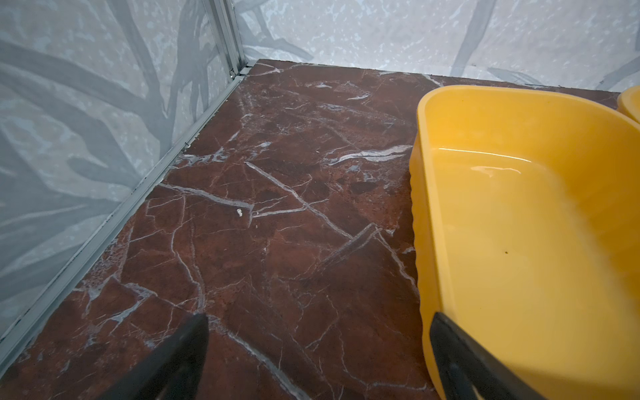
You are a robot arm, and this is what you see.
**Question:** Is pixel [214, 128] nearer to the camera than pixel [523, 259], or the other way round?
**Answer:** The nearer one is pixel [523, 259].

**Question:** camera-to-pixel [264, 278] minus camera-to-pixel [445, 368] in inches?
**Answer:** About 3.6 inches further away.

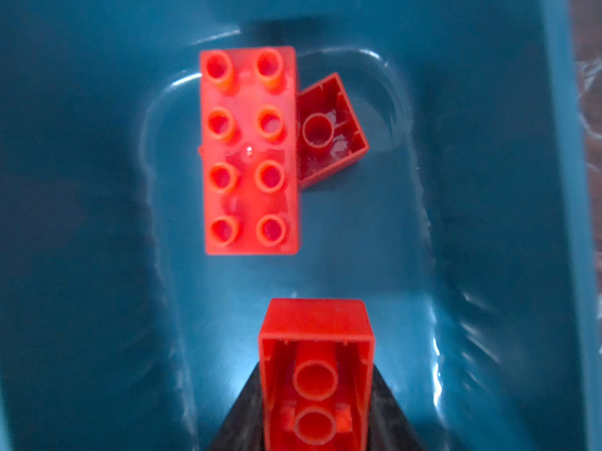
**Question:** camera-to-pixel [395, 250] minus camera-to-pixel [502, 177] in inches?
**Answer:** About 1.9 inches further away.

